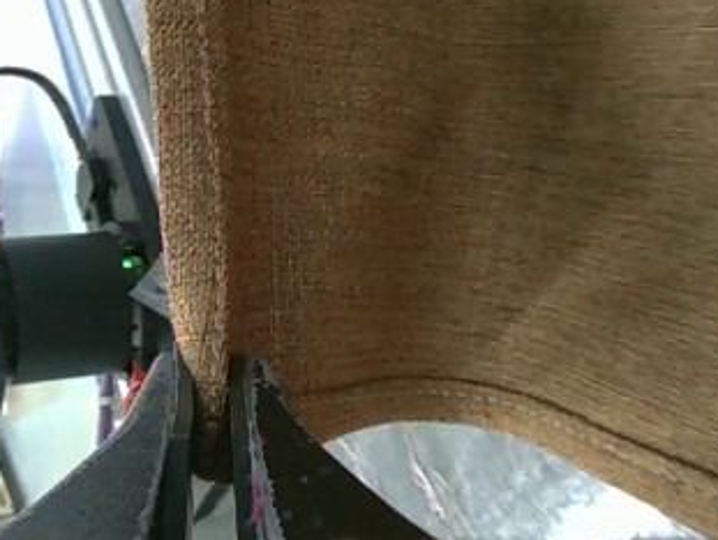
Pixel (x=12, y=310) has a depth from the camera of 34 centimetres.
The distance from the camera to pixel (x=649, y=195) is 17 centimetres.
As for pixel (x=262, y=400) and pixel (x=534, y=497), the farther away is pixel (x=534, y=497).
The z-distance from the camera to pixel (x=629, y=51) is 17 centimetres.
